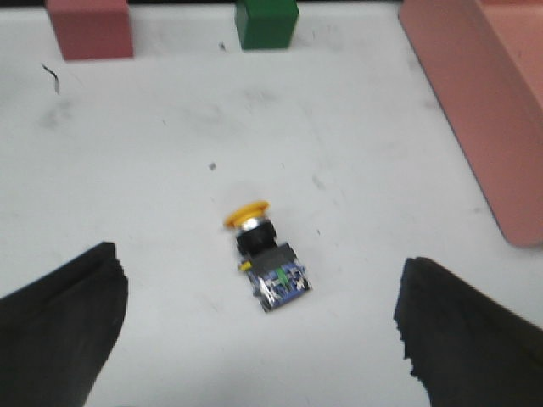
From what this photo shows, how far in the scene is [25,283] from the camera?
0.934ft

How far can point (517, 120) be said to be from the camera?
13.00 inches

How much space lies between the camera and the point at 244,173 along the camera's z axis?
352 millimetres

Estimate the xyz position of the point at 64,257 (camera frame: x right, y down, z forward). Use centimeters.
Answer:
(-14.7, 5.1, 29.7)

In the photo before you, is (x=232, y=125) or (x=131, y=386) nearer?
(x=131, y=386)

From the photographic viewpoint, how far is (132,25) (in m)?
0.403

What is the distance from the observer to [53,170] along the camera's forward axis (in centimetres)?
32.4

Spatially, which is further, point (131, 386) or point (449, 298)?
point (131, 386)

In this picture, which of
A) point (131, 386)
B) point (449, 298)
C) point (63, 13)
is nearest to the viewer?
point (449, 298)

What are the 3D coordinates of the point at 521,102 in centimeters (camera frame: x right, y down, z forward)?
(19.2, -6.4, 32.4)

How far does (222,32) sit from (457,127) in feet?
0.813

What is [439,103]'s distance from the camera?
16.65 inches

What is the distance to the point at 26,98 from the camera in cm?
34.7

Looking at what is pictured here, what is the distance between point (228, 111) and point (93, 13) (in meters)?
0.131

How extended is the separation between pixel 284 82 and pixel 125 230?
20.1 centimetres

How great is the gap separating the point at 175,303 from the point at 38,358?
0.761 ft

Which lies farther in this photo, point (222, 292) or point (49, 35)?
point (49, 35)

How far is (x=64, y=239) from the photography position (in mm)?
302

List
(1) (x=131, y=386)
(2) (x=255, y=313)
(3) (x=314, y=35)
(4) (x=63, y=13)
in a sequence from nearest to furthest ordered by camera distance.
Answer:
(1) (x=131, y=386)
(2) (x=255, y=313)
(4) (x=63, y=13)
(3) (x=314, y=35)

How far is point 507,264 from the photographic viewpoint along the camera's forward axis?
0.354m

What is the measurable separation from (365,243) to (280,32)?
0.211m

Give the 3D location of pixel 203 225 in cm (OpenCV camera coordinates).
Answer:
(-5.4, 3.2, 32.6)

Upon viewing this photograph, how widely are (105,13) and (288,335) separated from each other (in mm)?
285
